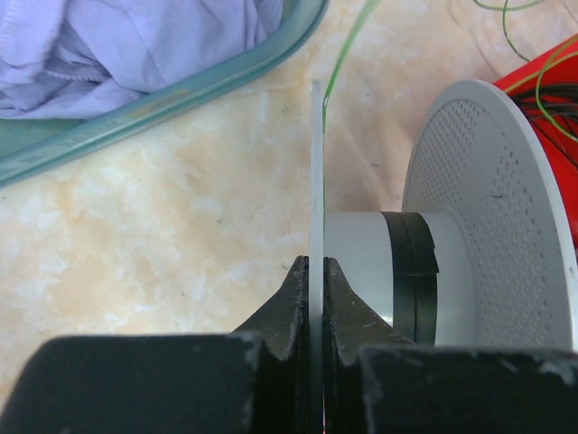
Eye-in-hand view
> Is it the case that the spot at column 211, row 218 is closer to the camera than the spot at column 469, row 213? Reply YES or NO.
NO
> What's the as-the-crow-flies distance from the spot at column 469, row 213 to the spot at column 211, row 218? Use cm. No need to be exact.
20 cm
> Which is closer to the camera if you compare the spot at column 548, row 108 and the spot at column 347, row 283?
the spot at column 347, row 283
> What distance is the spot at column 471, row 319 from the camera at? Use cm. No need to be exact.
15 cm
